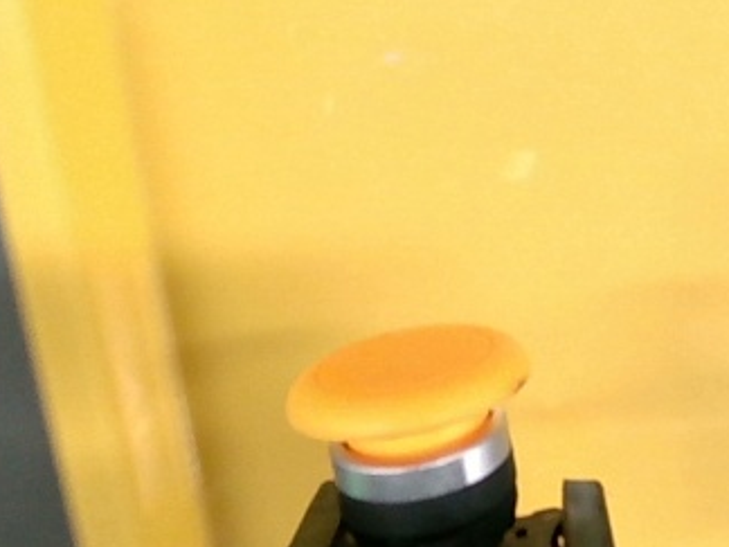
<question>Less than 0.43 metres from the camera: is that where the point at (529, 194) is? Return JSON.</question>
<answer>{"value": true}</answer>
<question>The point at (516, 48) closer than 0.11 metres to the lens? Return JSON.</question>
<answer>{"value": false}</answer>
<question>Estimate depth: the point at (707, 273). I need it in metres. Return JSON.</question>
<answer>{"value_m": 0.251}</answer>
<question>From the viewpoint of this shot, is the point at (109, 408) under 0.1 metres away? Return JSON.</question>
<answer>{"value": false}</answer>
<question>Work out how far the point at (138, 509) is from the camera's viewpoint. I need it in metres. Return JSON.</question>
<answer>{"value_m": 0.252}</answer>
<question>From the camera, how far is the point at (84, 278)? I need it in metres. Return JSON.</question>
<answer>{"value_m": 0.231}</answer>
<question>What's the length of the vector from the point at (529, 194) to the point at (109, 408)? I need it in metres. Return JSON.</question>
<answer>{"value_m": 0.127}</answer>
